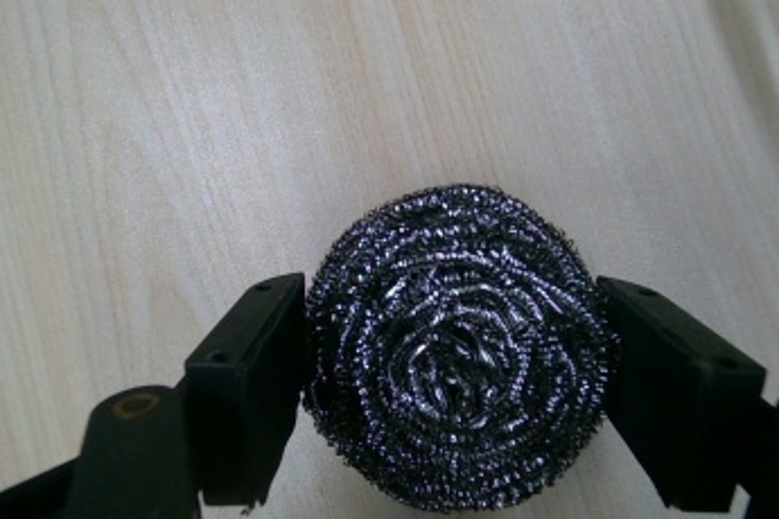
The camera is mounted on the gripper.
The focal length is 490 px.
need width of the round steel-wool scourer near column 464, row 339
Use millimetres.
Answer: It's about 53 mm across.
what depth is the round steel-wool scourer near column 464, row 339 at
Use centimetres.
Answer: Around 7.6 cm.
